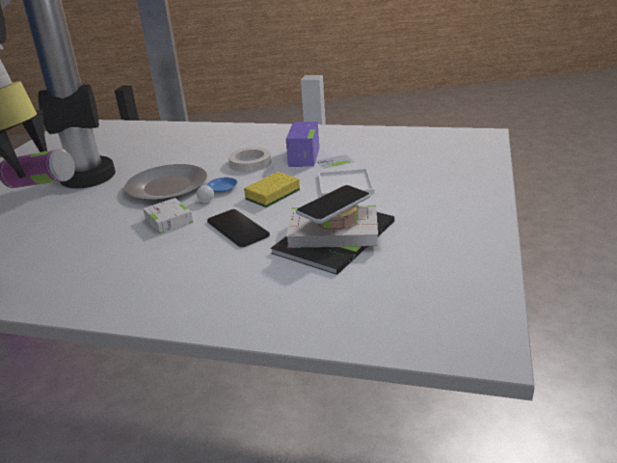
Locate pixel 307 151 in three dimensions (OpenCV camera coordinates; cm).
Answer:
(-0.4, -19.9, 147.8)

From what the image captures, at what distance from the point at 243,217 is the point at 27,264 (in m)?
0.440

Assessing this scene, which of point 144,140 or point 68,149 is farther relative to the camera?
point 144,140

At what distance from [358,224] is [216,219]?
1.043 ft

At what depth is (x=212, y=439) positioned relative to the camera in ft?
5.771

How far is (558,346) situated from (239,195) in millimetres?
1277

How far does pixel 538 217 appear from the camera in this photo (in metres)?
2.762

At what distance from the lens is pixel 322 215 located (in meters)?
1.097

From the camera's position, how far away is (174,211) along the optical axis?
1269 mm

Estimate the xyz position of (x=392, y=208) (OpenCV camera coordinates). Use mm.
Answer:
(182, -49, 1273)

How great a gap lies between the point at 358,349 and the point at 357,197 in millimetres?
358

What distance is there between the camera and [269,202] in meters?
1.317

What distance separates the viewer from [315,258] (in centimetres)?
109.7

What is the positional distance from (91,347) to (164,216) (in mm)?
1131

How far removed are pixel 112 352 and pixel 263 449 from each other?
73.9 cm

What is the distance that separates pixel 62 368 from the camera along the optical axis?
207.4 centimetres

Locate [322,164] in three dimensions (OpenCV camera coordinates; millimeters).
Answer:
(36, -170, 1502)

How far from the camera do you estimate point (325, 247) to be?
113.0 centimetres

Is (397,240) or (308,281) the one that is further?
(397,240)

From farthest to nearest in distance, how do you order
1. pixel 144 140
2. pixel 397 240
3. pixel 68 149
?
1. pixel 144 140
2. pixel 68 149
3. pixel 397 240

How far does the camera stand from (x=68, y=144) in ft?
4.736

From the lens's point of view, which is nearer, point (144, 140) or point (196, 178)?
point (196, 178)

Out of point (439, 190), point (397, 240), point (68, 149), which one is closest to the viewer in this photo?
point (397, 240)
